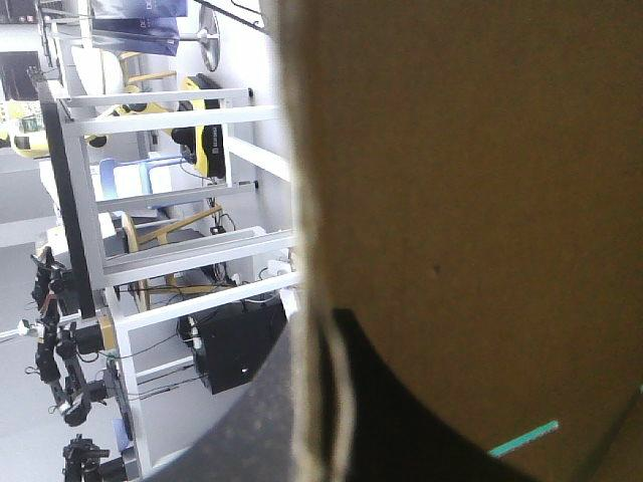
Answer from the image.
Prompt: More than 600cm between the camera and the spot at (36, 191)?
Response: no

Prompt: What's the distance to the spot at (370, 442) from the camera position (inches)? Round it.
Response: 3

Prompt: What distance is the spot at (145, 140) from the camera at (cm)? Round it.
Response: 471

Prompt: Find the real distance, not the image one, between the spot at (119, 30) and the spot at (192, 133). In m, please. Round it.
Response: 1.33

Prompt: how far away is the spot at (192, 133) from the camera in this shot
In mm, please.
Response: 3677

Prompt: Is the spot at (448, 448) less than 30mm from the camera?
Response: no

